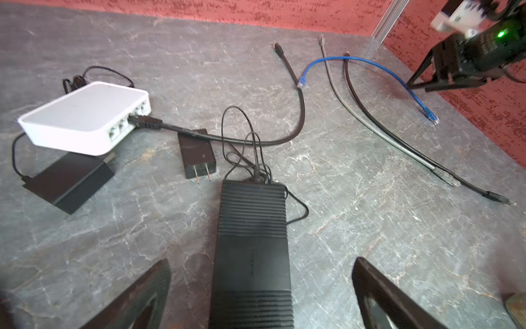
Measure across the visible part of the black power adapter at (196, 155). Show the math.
Physical size: about 3.4 cm
Opposite edges: (182, 159), (213, 152)
Size in the image = sqrt((213 - 182)^2 + (159 - 152)^2) = 32 px
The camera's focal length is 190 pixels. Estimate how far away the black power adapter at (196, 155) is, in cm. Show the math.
Depth = focal length * physical size / size in the image = 190 * 3.4 / 32 = 20.2 cm
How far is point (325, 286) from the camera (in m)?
0.191
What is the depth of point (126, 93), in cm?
23.2
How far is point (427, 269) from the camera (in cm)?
22.7
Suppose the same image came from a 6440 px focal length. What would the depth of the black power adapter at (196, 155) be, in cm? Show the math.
Depth = focal length * physical size / size in the image = 6440 * 3.4 / 32 = 684.2 cm
